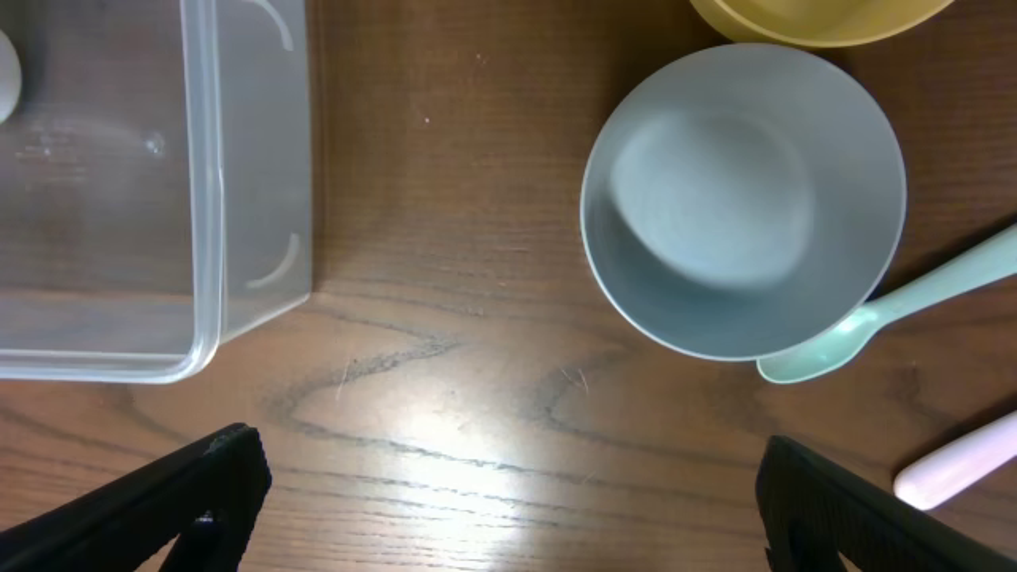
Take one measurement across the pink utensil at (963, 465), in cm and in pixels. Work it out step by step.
Physical size ~ 2.0 cm
Endpoints: (950, 444), (974, 483)
Size in pixels = sqrt((974 - 950)**2 + (483 - 444)**2) = 46 px
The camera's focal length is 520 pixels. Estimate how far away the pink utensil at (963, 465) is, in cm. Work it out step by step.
Distance = focal length * physical size / size in pixels = 520 * 2.0 / 46 = 22.6 cm
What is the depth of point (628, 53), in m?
0.236
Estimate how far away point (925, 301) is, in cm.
22.8
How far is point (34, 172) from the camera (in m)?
0.279
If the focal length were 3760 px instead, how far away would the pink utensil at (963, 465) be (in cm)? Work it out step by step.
Distance = focal length * physical size / size in pixels = 3760 * 2.0 / 46 = 163.5 cm
